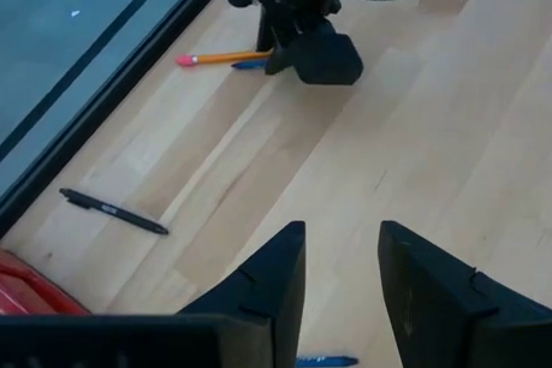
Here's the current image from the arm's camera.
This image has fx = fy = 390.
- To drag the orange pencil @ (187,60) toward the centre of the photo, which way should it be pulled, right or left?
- Right
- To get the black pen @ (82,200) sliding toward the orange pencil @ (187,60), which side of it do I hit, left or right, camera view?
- Left
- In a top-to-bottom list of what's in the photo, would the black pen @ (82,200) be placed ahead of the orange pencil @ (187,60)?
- No
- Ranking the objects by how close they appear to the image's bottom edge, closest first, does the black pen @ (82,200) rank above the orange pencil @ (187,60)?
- Yes
